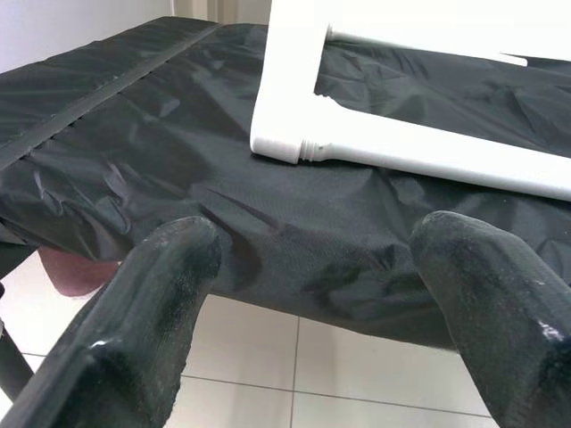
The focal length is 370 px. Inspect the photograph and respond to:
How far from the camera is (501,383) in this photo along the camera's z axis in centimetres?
6.7

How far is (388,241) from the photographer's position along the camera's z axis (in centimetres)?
22.3

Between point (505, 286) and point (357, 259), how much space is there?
0.504 feet

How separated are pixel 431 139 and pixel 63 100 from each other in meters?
0.295

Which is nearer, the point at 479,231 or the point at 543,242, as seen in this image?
the point at 479,231

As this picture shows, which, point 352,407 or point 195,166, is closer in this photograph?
point 195,166

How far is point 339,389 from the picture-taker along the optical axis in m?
0.862

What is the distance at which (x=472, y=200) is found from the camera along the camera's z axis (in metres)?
0.259

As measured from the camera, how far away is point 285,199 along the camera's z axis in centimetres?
23.4

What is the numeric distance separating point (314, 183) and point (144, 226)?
0.368 feet

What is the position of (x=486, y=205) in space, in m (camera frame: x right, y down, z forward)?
(0.138, -0.004, 0.256)

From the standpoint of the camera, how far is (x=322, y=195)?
0.797 ft

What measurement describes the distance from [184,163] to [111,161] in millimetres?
47

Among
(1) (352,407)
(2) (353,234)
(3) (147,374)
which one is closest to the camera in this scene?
(3) (147,374)

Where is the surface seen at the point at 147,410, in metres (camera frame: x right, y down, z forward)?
(-0.026, 0.036, 0.065)

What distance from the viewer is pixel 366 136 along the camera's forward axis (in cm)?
25.5

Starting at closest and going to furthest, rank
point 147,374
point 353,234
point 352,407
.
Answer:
point 147,374 → point 353,234 → point 352,407

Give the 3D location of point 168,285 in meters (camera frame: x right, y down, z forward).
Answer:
(-0.023, 0.014, 0.068)

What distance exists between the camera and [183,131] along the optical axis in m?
0.284

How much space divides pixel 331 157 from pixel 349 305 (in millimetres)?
103

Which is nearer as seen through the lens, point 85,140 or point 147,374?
point 147,374

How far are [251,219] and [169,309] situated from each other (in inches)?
5.89

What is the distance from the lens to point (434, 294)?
0.094 meters
